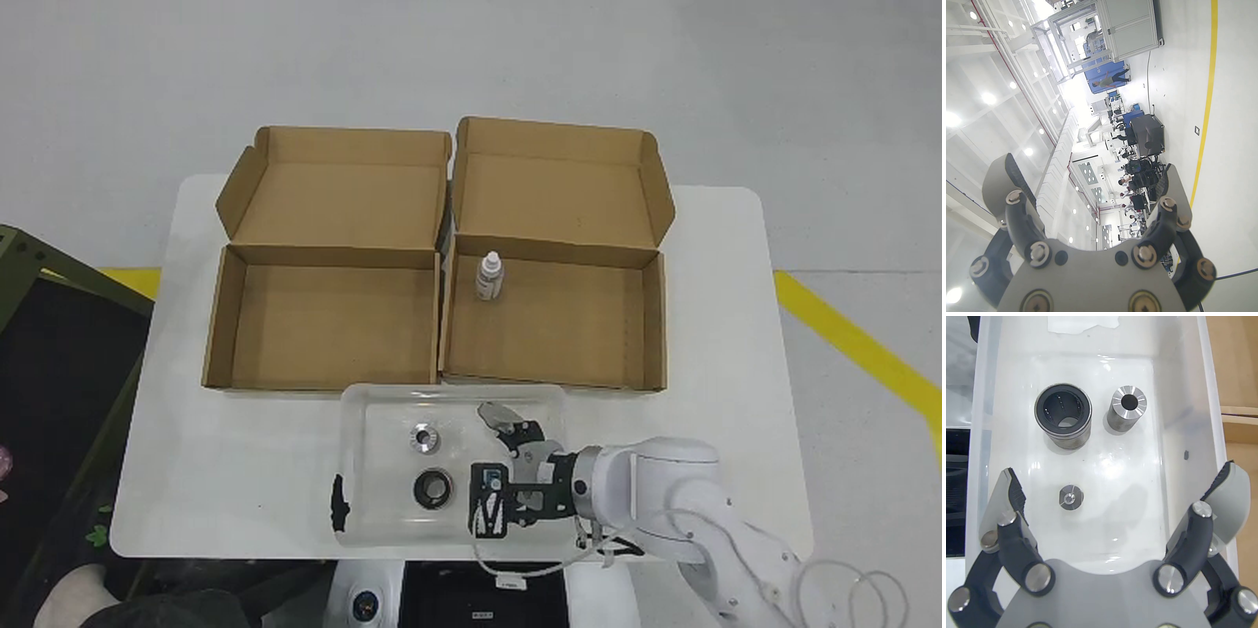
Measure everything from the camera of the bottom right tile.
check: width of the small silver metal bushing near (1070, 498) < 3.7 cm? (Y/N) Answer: Y
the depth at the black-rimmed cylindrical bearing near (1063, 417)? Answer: about 22.1 cm
